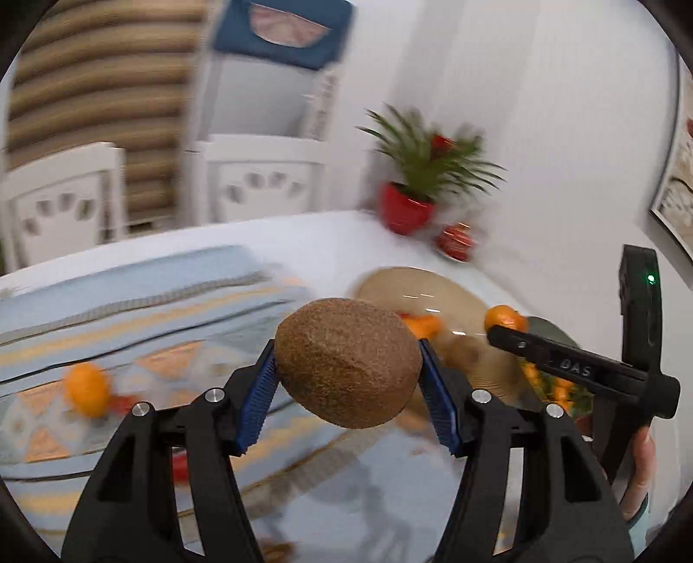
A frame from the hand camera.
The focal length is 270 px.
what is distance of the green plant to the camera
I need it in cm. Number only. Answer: 57.8
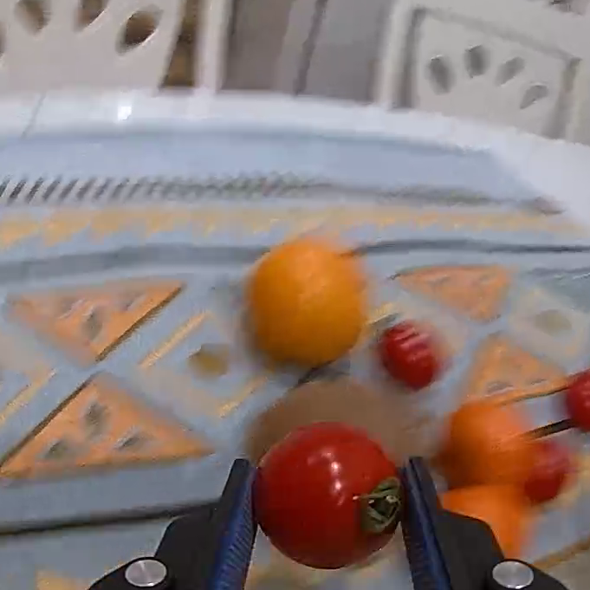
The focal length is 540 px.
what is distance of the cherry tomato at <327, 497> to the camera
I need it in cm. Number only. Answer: 10.8
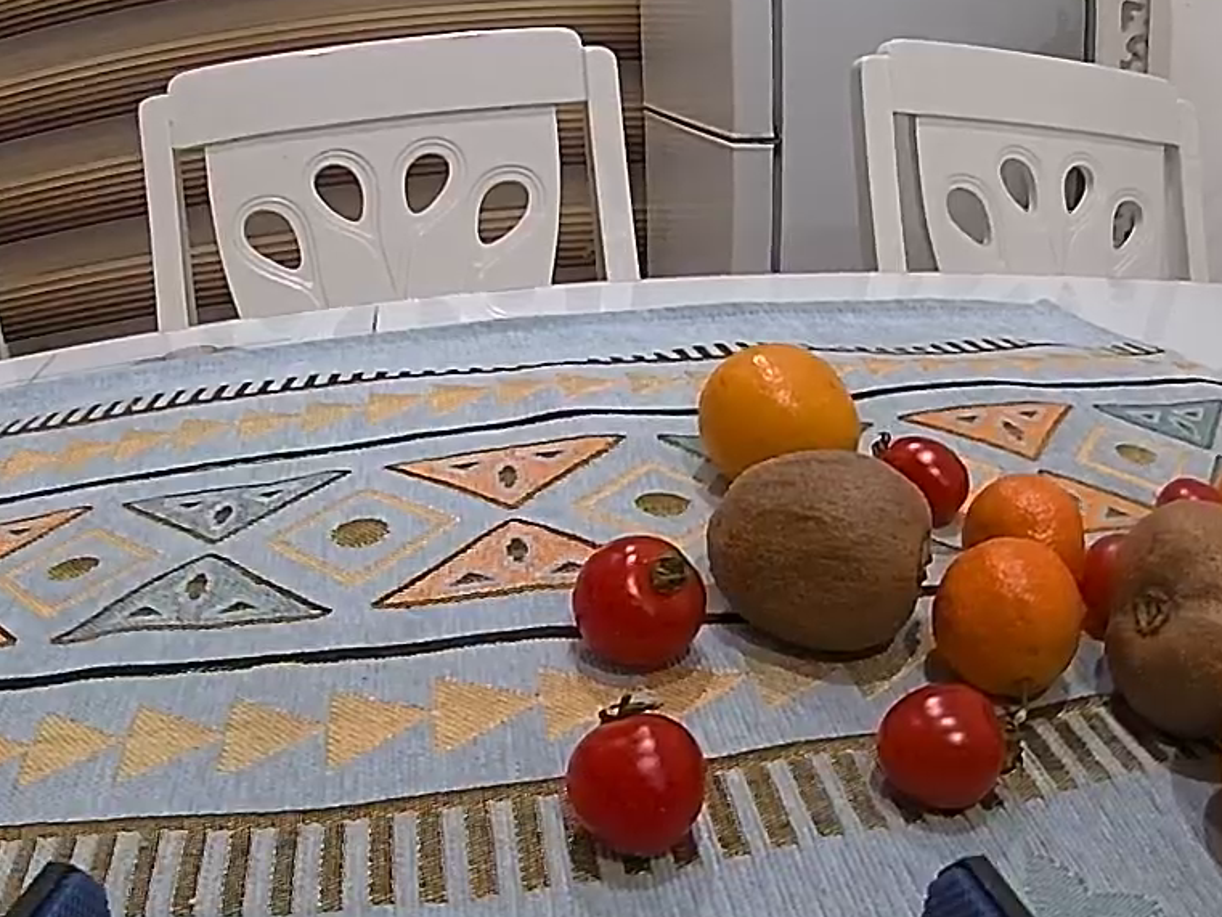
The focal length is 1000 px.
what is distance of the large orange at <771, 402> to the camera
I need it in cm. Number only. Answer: 30.8
